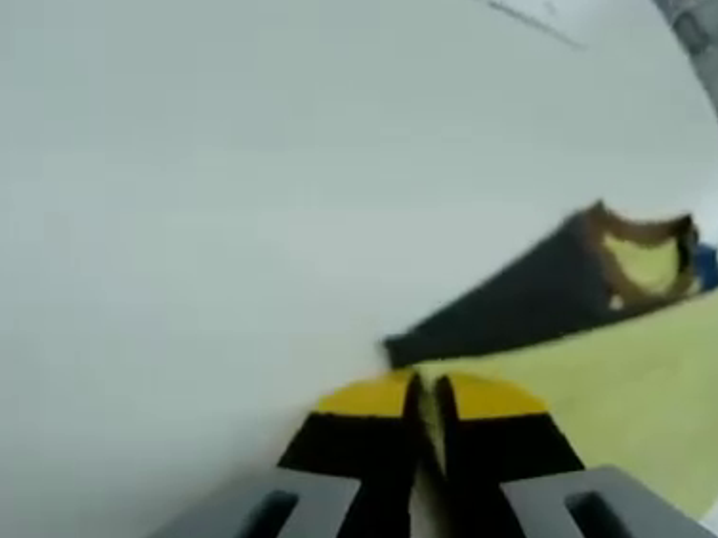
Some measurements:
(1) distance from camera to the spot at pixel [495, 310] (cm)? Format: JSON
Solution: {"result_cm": 15.8}
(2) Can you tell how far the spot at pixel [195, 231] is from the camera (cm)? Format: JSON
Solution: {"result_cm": 12.6}
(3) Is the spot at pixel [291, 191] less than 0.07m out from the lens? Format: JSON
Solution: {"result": false}
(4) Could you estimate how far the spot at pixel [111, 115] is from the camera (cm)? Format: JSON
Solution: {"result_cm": 12.1}
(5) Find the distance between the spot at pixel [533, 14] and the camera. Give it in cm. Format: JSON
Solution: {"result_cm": 25.5}
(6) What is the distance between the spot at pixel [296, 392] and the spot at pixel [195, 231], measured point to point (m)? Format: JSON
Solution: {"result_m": 0.060}
